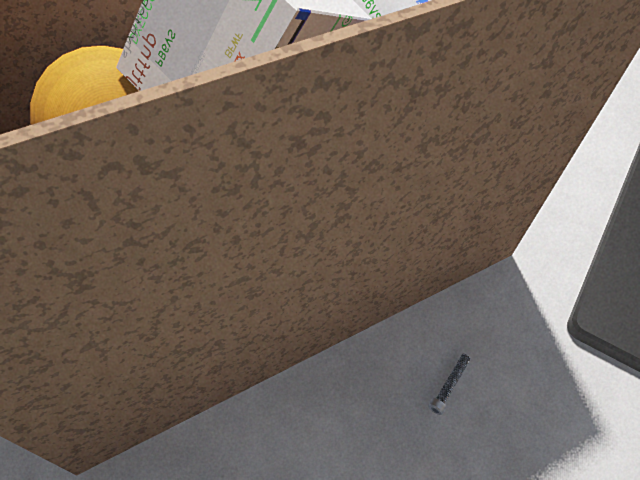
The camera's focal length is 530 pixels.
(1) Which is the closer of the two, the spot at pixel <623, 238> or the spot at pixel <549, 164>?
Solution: the spot at pixel <549, 164>
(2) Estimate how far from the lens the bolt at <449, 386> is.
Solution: about 307 mm
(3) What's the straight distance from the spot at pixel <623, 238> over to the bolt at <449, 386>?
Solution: about 168 mm
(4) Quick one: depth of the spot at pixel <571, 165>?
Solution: about 415 mm
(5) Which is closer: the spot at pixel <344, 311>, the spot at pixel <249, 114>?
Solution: the spot at pixel <249, 114>
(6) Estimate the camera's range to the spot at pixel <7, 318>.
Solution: about 160 mm
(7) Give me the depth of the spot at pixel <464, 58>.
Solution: about 173 mm
